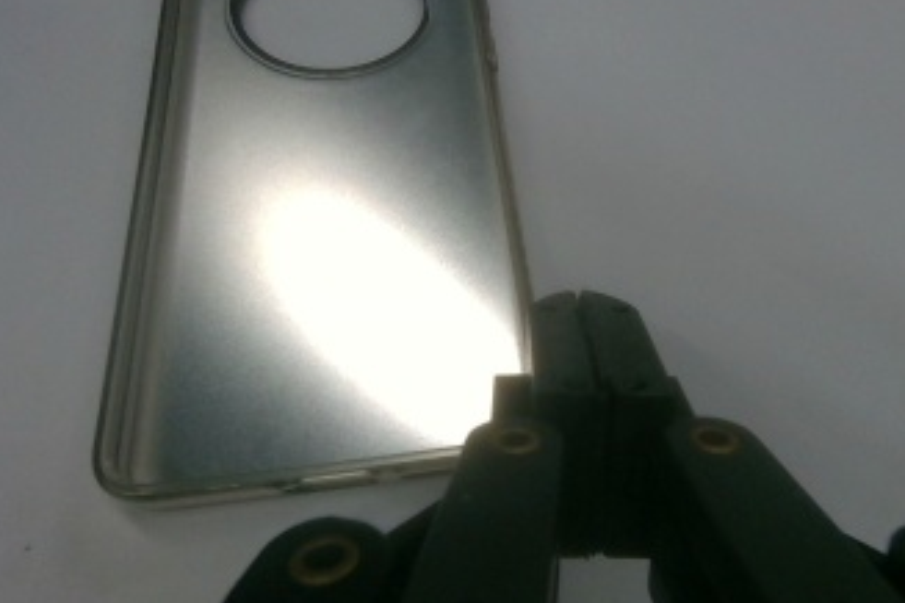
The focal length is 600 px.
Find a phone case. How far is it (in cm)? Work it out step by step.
Location: (316, 333)
Endpoints: (131, 233), (516, 233)
Size in the image = 516 - 131 = 385 px
Actual size ≈ 8.4 cm
Depth = focal length × actual size / size in the image = 600 × 8.4 / 385 = 13.1 cm
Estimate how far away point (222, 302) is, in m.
0.12
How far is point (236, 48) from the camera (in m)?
0.16
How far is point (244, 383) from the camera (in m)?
0.12
